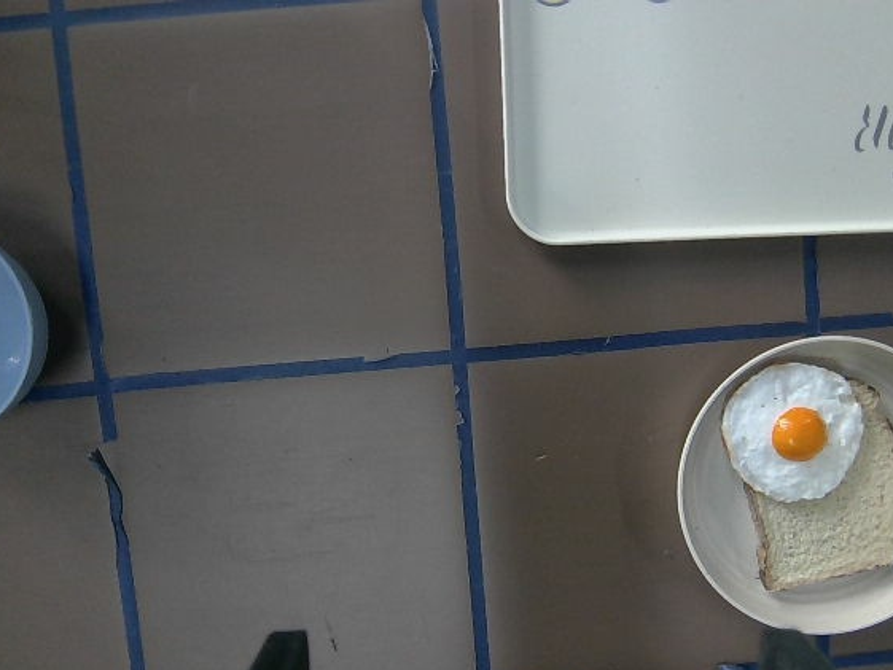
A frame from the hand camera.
If the arm jogs its gripper a bit to the right in the camera image, does that move it toward or away from the bread seen at (846, 532)?
toward
Between the bread seen at (846, 532) and the image centre, which has the smaller pixel x-coordinate, the centre or the object?
the centre
